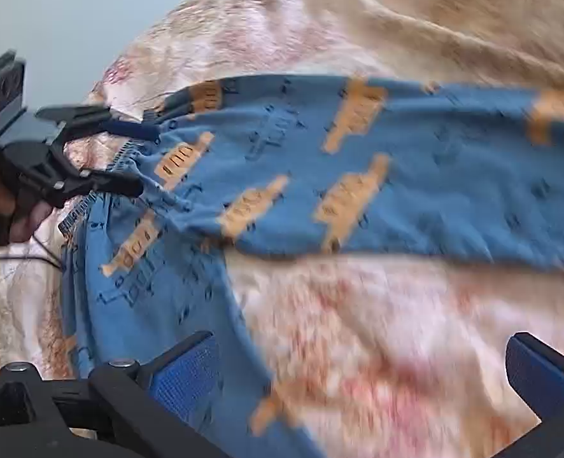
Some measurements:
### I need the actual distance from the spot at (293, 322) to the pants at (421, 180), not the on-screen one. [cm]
14.3 cm.

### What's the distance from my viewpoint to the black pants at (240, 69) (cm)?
Not in frame.

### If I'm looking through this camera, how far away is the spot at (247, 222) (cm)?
40.8 cm.

